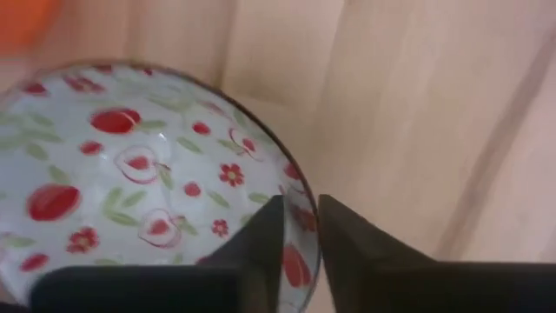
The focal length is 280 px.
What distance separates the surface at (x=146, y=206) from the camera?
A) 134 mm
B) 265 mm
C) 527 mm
A
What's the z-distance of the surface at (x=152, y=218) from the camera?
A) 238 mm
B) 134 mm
B
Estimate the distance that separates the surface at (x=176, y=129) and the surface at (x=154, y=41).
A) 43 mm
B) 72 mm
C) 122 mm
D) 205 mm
A
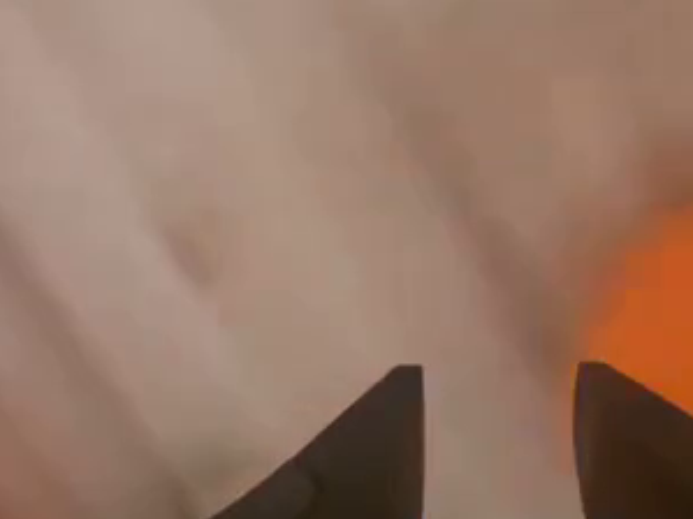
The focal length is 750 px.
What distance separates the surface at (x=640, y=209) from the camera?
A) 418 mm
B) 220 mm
B
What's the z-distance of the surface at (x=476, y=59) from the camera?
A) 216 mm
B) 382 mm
A
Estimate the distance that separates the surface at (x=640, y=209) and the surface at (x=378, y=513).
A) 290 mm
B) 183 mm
B
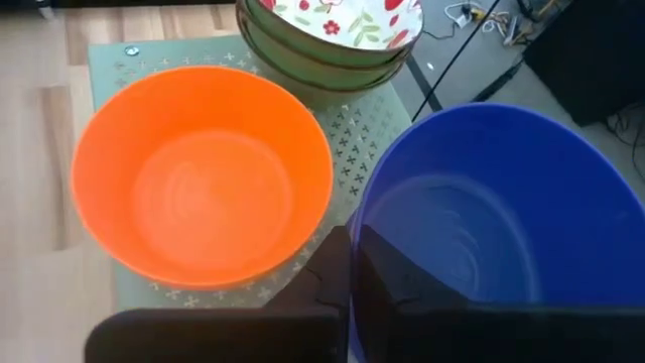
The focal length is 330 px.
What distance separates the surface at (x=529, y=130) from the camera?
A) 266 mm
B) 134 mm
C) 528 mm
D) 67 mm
B
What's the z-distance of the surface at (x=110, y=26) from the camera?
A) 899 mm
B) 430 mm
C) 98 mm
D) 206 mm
B
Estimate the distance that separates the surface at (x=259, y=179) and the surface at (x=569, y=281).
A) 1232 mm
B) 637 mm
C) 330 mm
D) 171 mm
D
